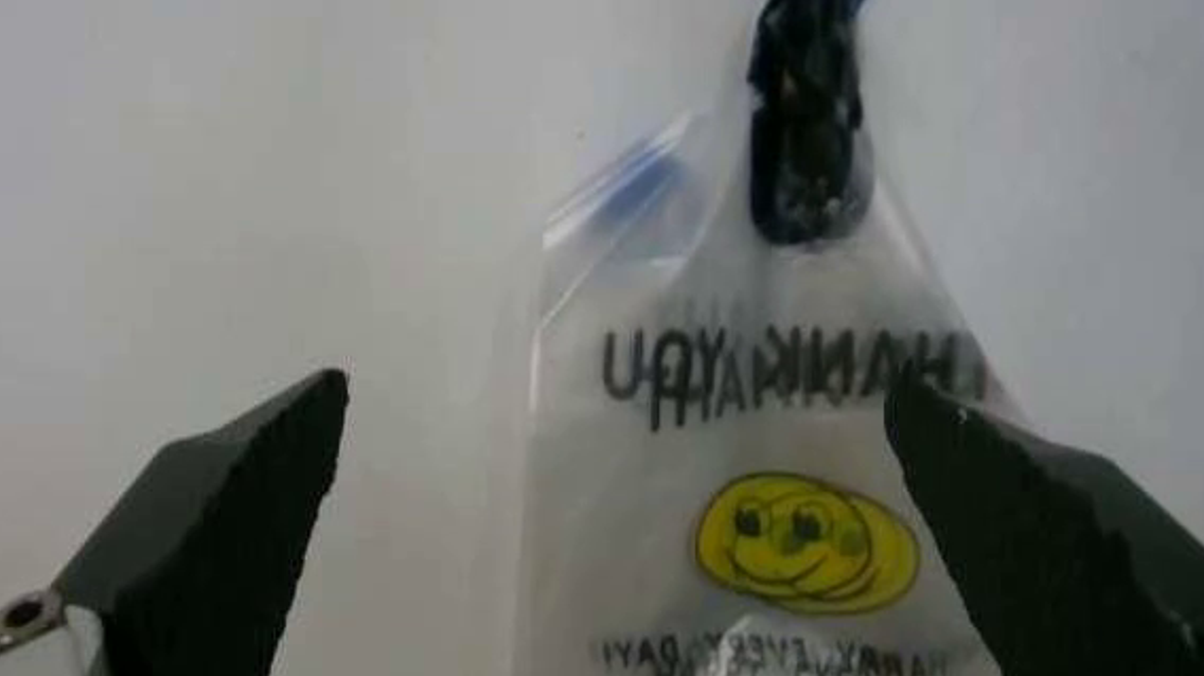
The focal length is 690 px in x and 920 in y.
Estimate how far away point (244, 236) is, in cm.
38.0
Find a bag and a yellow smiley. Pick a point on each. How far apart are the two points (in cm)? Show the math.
Bag: pixel (755, 666), depth ~ 42.9 cm
Yellow smiley: pixel (810, 547), depth ~ 42.6 cm
Offset in the image plane ~ 6.5 cm
Depth offset = 42.9 - 42.6 = 0.3 cm
Distance = sqrt(offset in the image plane**2 + depth offset**2) = sqrt(6.5**2 + 0.3**2) = 6.5 cm
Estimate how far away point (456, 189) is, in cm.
39.6
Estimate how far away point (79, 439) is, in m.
0.38
